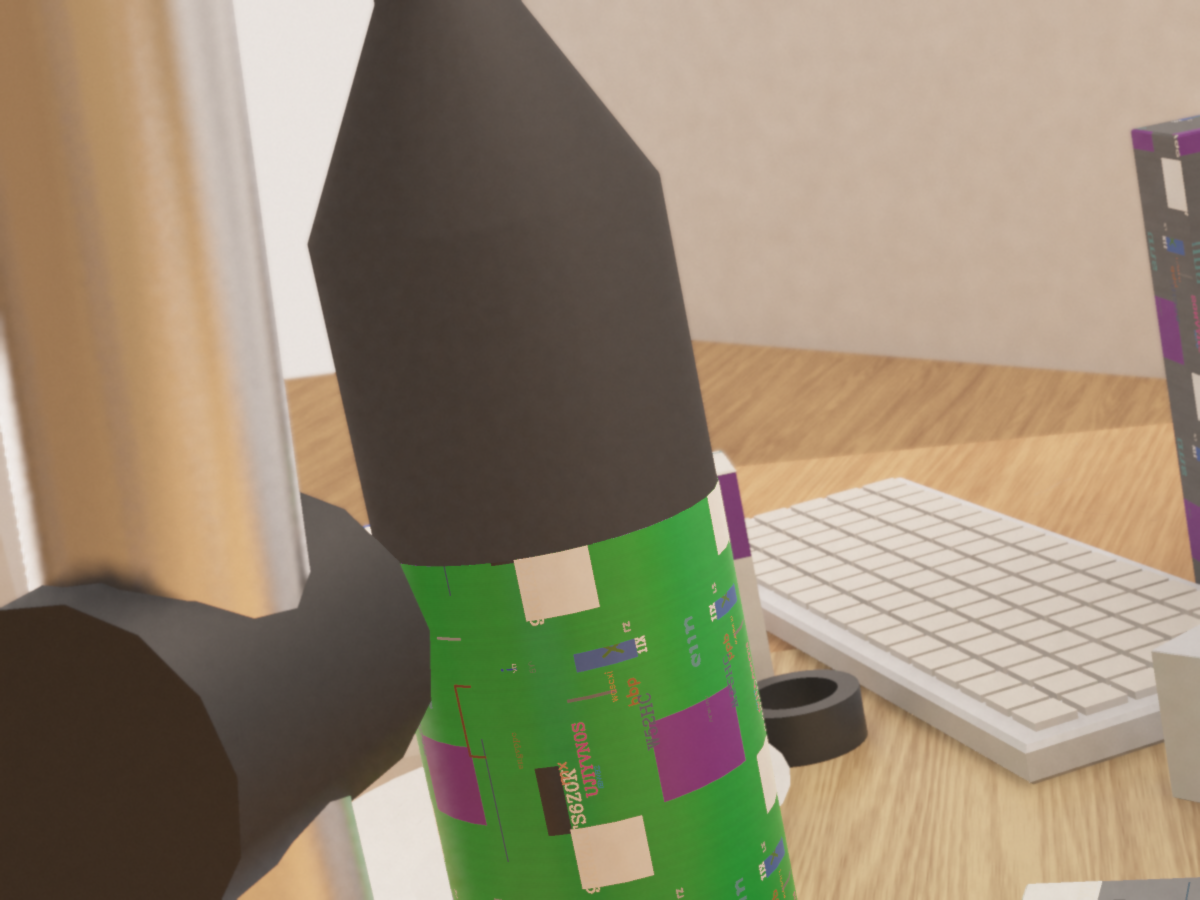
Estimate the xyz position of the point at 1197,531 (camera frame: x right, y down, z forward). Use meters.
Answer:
(0.230, 0.031, 0.874)

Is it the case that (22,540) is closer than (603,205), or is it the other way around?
(22,540)

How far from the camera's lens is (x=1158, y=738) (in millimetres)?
751

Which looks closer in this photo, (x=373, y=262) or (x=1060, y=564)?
(x=373, y=262)

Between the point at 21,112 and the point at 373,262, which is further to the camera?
the point at 373,262

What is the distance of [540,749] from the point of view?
0.541 meters

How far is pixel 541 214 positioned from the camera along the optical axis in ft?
1.692

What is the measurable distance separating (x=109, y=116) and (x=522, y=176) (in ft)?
0.669

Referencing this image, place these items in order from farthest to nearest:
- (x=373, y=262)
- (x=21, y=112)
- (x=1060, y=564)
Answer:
(x=1060, y=564)
(x=373, y=262)
(x=21, y=112)

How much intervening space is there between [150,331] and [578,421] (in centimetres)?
20.6

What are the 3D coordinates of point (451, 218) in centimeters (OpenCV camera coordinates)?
(-3.4, -5.2, 51.5)

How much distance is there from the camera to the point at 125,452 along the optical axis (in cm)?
33.3

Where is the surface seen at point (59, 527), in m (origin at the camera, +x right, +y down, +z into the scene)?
(-0.080, 0.012, 0.338)

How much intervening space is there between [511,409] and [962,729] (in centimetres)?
31.4

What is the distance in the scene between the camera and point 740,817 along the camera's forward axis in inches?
22.06

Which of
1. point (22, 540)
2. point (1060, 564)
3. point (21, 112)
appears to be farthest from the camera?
point (1060, 564)

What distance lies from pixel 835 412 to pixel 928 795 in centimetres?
364.0

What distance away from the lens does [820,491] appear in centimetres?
116.6

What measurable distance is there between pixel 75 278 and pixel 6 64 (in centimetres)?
3.1

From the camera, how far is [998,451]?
1.175m

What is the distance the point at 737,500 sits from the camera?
0.835 metres

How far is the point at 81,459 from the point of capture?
33.4 cm

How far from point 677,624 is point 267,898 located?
0.674ft
